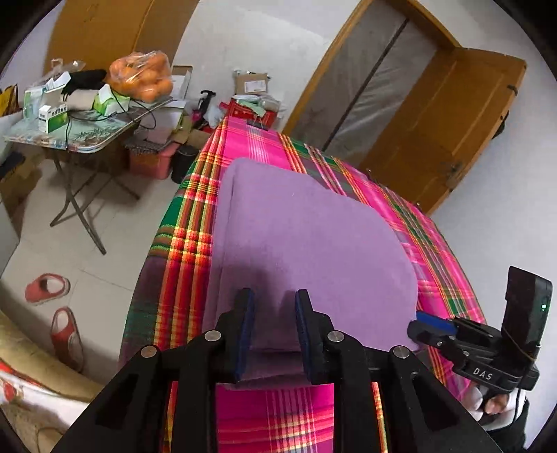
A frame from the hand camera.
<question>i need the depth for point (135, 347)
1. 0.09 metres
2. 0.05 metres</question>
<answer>1</answer>
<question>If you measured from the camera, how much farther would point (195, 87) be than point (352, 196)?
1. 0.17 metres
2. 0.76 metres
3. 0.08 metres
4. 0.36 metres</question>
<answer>2</answer>
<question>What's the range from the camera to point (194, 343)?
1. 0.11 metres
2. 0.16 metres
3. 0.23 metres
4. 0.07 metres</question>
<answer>4</answer>
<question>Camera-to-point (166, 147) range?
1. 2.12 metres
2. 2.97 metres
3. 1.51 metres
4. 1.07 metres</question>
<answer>4</answer>
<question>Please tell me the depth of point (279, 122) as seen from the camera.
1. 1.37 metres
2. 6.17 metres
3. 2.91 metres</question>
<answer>1</answer>
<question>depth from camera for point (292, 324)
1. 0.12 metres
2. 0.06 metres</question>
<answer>1</answer>
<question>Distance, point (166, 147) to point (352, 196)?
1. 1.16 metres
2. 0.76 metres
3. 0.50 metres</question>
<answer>1</answer>
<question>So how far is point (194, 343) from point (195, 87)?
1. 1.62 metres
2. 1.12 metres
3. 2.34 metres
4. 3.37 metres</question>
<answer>1</answer>
